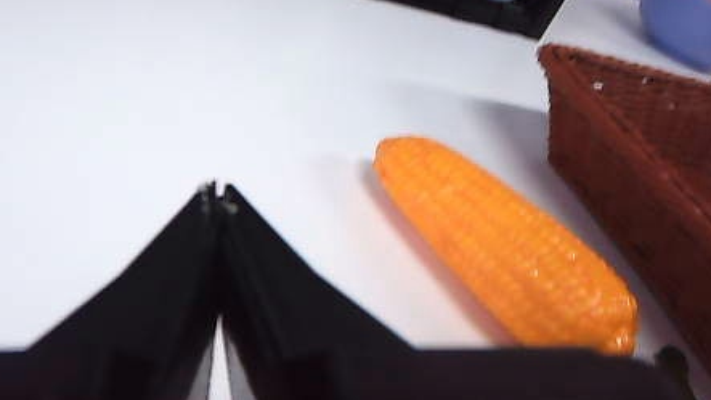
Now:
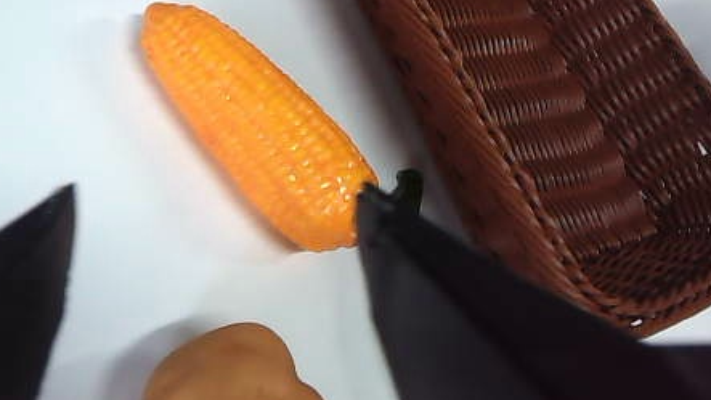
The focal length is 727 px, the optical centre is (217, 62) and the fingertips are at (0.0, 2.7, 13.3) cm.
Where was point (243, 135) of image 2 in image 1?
[480, 234]
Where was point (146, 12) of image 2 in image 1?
[378, 146]
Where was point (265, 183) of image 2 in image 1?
[506, 280]
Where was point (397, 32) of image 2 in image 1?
[635, 218]
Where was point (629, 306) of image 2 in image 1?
out of view
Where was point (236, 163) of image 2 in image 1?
[472, 263]
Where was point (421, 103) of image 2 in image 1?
[672, 286]
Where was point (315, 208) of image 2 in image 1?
[567, 302]
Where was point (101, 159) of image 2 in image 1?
[332, 247]
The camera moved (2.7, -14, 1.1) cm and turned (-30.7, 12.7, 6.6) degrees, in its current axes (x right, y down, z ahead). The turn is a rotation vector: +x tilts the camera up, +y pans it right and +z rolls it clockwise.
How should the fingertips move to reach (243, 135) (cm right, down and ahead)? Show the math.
In image 1: (480, 234)
Lens distortion: small
With the camera's turn undone = (480, 234) rotated by (30.7, -12.7, -6.6) degrees = (305, -187)
Parallax in y = -187 − 135 = -322 px
Pixels from centre = -187 − 62 = -249 px
Depth = (focal length × move down − pixels from centre × move ahead) ÷ parallax = (727 × (-14) − (-249) × 1.1) ÷ (-322) = (-10178 − (-273.9)) ÷ (-322) = -9904.1 ÷ (-322) = 30.8 cm
Right of the camera = (x − centre x) × depth ÷ focal length = (243 − 217) × 30.8 ÷ 727 = 1.1 cm
Down from the camera = (y − centre y) × depth ÷ focal length = (135 − 62) × 30.8 ÷ 727 = 3.1 cm
Offset = (right, down, depth) − fingertips = (1.1, 3.1, 30.8) − (0.0, 2.7, 13.3) = (1.1, 0.4, 17.5) cm
Is that point where the fingertips would close? no
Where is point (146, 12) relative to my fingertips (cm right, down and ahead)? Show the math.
In image 1: (378, 146)
Lens distortion: small
With the camera's turn undone = (378, 146) rotated by (30.7, -12.7, -6.6) degrees = (203, -273)
Parallax in y = -273 − 12 = -285 px
Pixels from centre = -273 − 62 = -335 px
Depth = (focal length × move down − pixels from centre × move ahead) ÷ parallax = (727 × (-14) − (-335) × 1.1) ÷ (-285) = (-10178 − (-368.5)) ÷ (-285) = -9809.5 ÷ (-285) = 34.4 cm
Right of the camera = (x − centre x) × depth ÷ focal length = (146 − 217) × 34.4 ÷ 727 = -3.4 cm
Down from the camera = (y − centre y) × depth ÷ focal length = (12 − 62) × 34.4 ÷ 727 = -2.4 cm
Offset = (right, down, depth) − fingertips = (-3.4, -2.4, 34.4) − (0.0, 2.7, 13.3) = (-3.4, -5.1, 21.1) cm
Is that point where the fingertips would close? no
